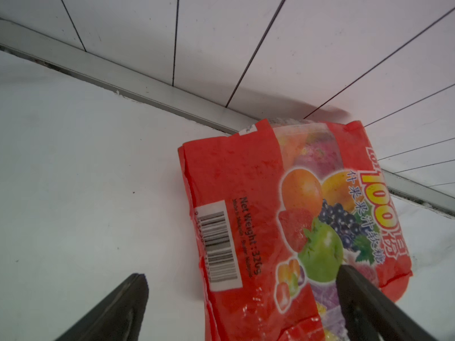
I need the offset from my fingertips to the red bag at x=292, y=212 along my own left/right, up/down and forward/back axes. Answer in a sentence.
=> Shift 1.6 inches to the right, 0.3 inches up and 1.5 inches forward.
